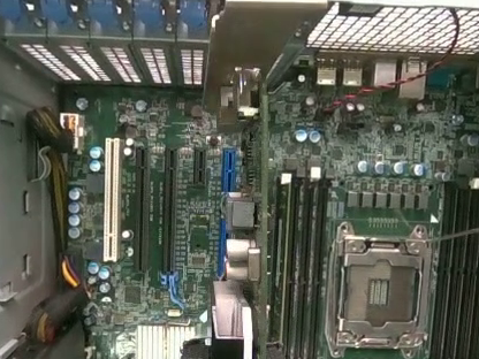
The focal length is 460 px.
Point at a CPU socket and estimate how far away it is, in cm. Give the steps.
Location: (377, 273)
Edges: (375, 347), (380, 236)
Size in pixels = sqrt((380 - 375)^2 + (347 - 236)^2) = 111 px
True size: about 8.4 cm
Depth = focal length * true size / size in pixels = 460 * 8.4 / 111 = 34.8 cm
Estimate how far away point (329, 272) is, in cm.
33.4
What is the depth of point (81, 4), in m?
0.196
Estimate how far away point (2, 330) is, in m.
0.239
